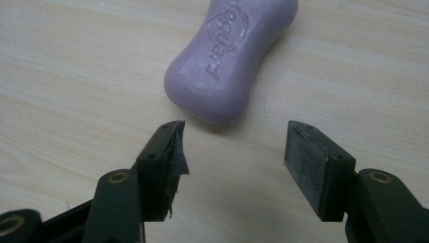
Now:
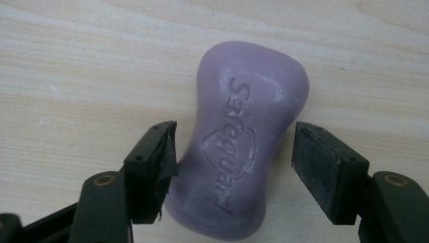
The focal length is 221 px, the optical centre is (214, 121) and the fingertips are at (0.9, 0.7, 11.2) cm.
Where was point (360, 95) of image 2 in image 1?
[345, 33]
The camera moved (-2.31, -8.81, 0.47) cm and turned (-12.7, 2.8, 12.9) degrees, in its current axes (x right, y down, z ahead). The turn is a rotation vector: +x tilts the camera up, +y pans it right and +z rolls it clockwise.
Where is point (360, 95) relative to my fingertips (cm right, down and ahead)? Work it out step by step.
In image 1: (345, 33)
Lens distortion: small
With the camera's turn undone = (345, 33) rotated by (12.7, -2.8, -12.9) degrees = (317, -57)
Disparity in y = -57 - 95 = -152 px
Pixels from centre = -57 - 121 = -178 px
Depth = (focal length * move down - pixels from centre * move ahead) / disparity = (221 * (-8.81) - (-178) * 0.47) / (-152) = (-1947.01 - (-83.66)) / (-152) = -1863.35 / (-152) = 12.3 cm
Right of the camera: about 8.3 cm
Down from the camera: about -1.4 cm
Offset = (right, down, depth) - fingertips = (8.3, -1.4, 12.3) - (0.9, 0.7, 11.2) = (7.4, -2.1, 1.1) cm
Between the fingers? no
